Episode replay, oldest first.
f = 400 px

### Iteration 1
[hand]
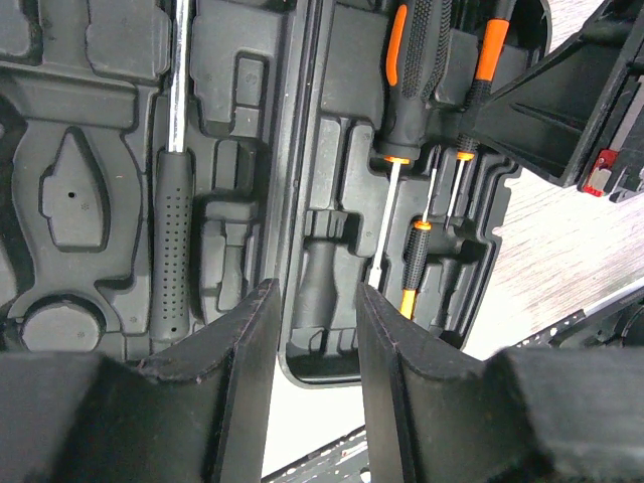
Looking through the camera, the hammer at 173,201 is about 0.199 m away.

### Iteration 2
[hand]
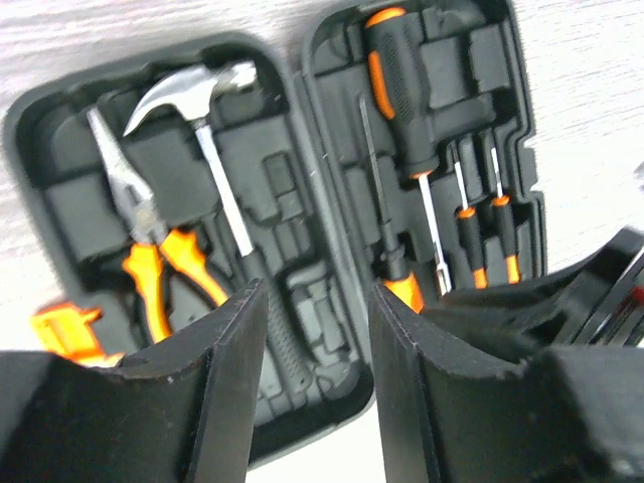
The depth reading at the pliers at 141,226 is 0.211 m.
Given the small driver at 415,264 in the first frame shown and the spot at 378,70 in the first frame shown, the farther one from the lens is the small driver at 415,264 in the first frame shown.
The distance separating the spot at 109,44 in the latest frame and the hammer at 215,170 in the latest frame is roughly 0.086 m.
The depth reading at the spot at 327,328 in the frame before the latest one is 0.269 m.
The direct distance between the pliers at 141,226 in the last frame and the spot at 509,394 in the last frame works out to 0.206 m.
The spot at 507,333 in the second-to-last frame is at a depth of 0.349 m.
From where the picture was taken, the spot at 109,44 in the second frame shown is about 0.207 m away.
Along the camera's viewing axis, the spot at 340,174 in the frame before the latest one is 0.226 m out.
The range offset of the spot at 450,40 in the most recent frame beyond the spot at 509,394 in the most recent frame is 0.202 m.
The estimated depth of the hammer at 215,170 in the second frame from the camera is 0.216 m.
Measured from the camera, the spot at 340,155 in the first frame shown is 0.223 m away.
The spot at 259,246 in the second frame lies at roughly 0.245 m from the camera.
